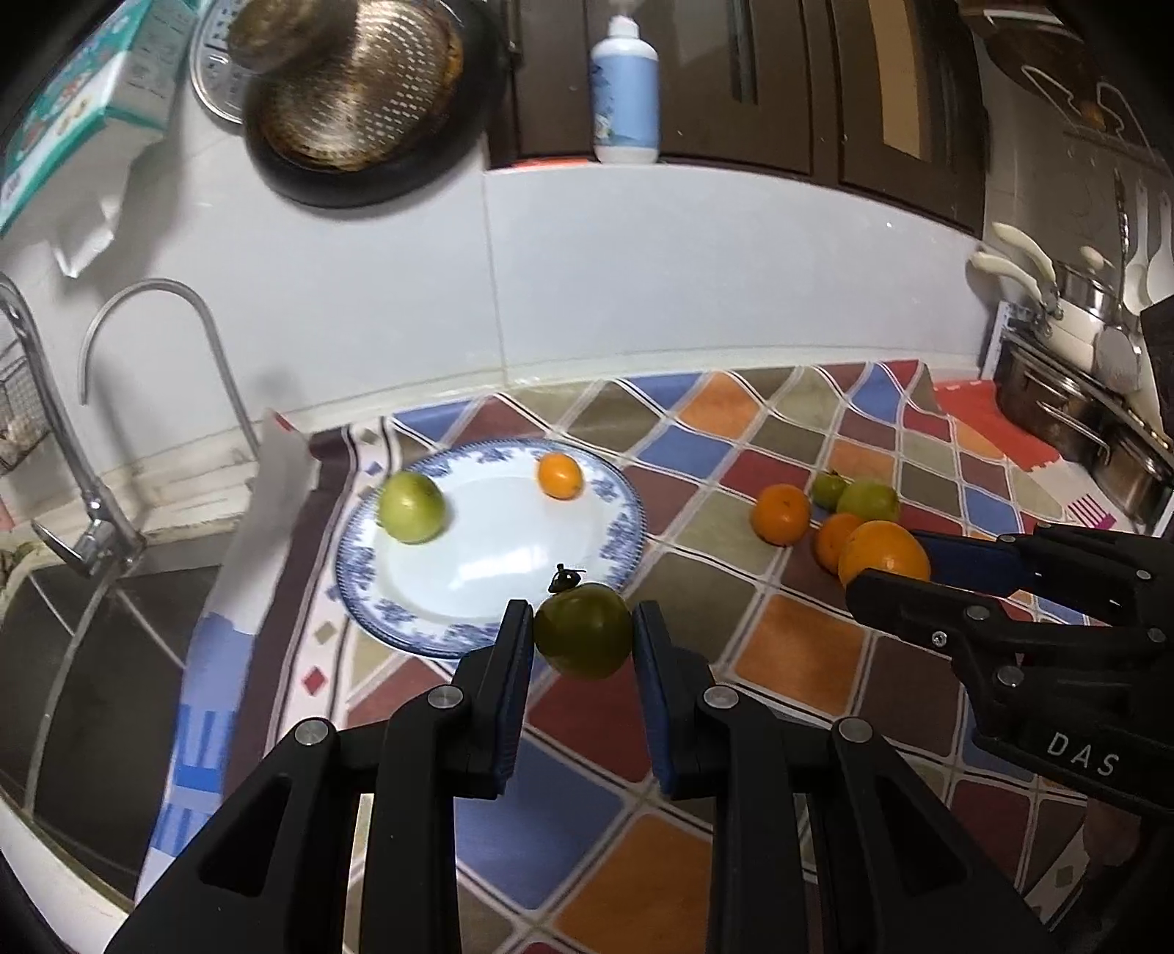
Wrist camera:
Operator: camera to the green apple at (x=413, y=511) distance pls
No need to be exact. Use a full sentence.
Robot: The green apple at (x=413, y=511) has a depth from the camera of 29 centimeters.
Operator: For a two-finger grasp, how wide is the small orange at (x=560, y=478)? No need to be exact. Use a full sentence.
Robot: In reality, the small orange at (x=560, y=478) is 3 centimeters wide.
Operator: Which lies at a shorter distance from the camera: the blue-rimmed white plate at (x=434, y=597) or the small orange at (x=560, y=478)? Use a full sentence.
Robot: From the camera's viewpoint, the closer of the blue-rimmed white plate at (x=434, y=597) and the small orange at (x=560, y=478) is the blue-rimmed white plate.
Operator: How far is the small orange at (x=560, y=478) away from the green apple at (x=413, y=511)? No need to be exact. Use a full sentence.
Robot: In the real scene, the small orange at (x=560, y=478) and the green apple at (x=413, y=511) are separated by 11 centimeters, point to point.
